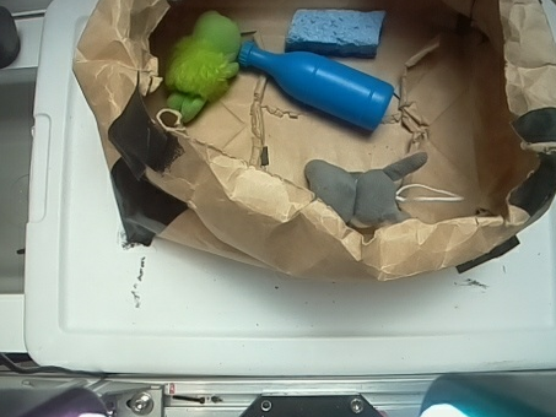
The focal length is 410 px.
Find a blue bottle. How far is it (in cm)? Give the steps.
Location: (332, 87)
Opposite edges: (240, 49), (385, 109)
Size in pixels = √((385 - 240)² + (109 - 49)²) = 157 px
True size ≈ 11.3 cm
Distance from the camera = focal length × true size / size in pixels = 410 × 11.3 / 157 = 29.5 cm
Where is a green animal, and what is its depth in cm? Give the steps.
Location: (201, 66)
Opposite edges: (168, 105), (237, 25)
Size in pixels = √((237 - 168)² + (105 - 25)²) = 106 px
True size ≈ 7.4 cm
Distance from the camera = focal length × true size / size in pixels = 410 × 7.4 / 106 = 28.6 cm
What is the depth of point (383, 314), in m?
0.288
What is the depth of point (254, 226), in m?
0.186
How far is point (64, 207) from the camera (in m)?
0.298
